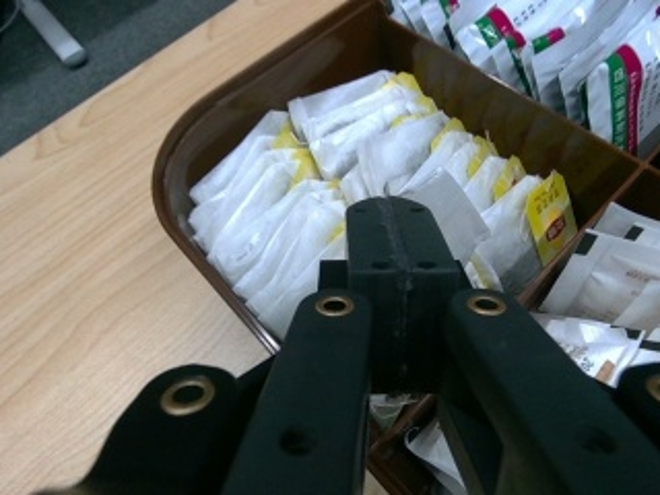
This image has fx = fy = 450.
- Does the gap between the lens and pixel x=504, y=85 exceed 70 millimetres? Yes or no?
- Yes
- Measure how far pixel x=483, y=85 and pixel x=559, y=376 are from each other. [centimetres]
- ~14.3 centimetres
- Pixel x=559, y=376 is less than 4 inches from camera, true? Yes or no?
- Yes
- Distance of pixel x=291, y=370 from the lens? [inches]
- 2.5 inches from the camera.
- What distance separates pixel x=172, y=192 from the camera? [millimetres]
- Around 159 millimetres.
